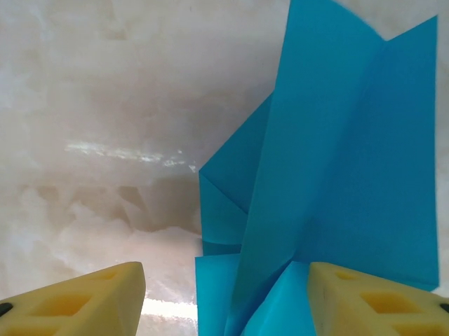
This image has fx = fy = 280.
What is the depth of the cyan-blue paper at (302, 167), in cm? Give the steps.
True span ≈ 10.5 cm
Opposite edges: (202, 168), (434, 167)
Span in pixels = sqrt((434 - 202)^2 + (168 - 167)^2) = 232 px
Depth = focal length * true span / span in pixels = 280 * 10.5 / 232 = 12.7 cm
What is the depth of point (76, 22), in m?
0.12
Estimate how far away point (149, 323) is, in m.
0.13
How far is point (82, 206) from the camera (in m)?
0.12
